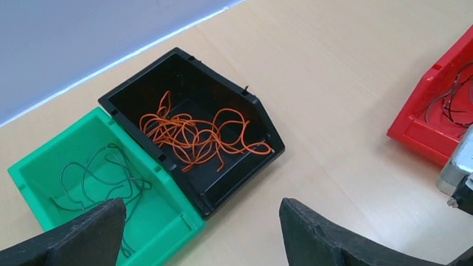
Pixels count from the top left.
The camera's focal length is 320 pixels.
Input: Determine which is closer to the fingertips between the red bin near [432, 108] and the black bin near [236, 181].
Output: The black bin.
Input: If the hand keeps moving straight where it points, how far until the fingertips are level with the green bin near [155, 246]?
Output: 5.5 centimeters.
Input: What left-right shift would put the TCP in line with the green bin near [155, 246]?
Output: Left: 5.1 centimeters.
